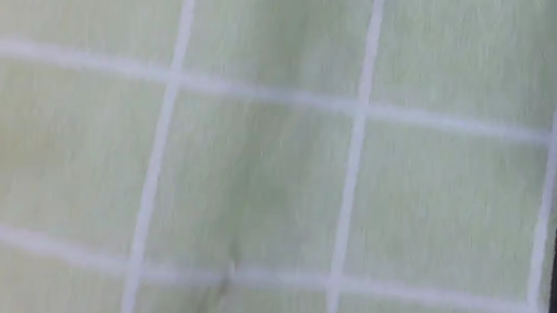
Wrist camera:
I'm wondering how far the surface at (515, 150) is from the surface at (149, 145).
8.4 centimetres
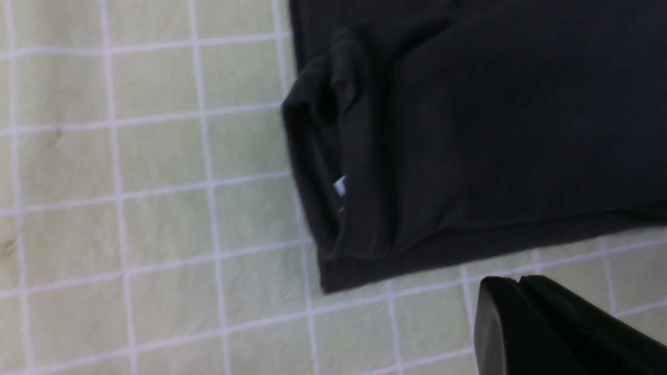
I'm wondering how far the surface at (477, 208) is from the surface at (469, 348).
9.5 centimetres
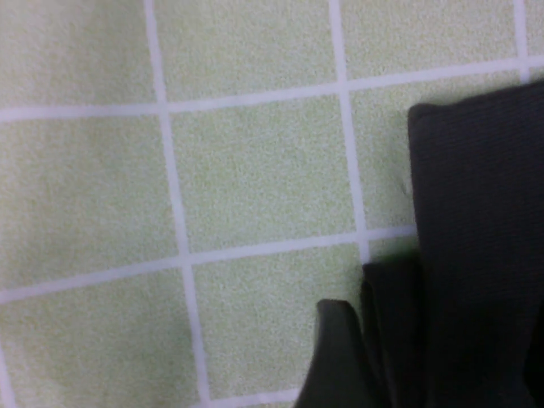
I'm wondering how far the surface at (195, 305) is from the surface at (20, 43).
7.1 centimetres
